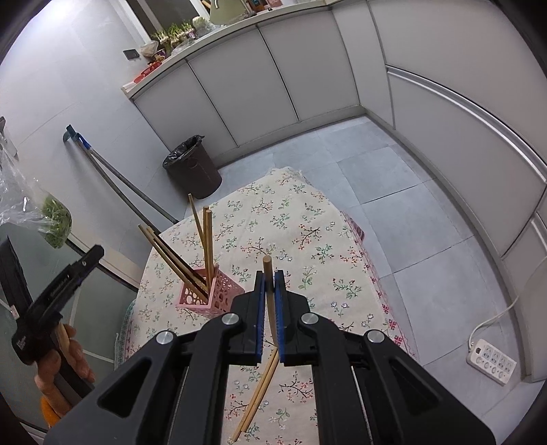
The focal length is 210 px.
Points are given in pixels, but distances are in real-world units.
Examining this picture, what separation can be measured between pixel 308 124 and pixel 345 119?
25.0 centimetres

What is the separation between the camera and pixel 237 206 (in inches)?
22.01

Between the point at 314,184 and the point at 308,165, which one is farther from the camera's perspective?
the point at 308,165

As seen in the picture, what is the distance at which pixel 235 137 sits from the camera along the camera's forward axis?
3.924ft

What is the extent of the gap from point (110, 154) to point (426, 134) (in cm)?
131.0

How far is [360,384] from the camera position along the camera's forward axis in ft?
0.18

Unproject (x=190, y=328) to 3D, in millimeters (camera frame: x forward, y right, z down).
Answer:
(397, -172, 223)

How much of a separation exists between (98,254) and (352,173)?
3.038ft

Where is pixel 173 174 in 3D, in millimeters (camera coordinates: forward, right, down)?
(1067, -540, -290)

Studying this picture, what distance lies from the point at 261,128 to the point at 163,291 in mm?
1042

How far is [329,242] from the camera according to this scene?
40.0cm

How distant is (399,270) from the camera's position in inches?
21.44

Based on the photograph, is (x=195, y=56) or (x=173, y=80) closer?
(x=195, y=56)

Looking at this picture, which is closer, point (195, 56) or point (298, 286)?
point (298, 286)

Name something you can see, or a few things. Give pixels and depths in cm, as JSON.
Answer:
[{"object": "single wooden chopstick", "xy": [268, 274], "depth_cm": 12.0}]

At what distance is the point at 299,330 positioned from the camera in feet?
0.24

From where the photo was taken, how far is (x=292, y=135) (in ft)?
4.01

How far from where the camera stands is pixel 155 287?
20.43 inches
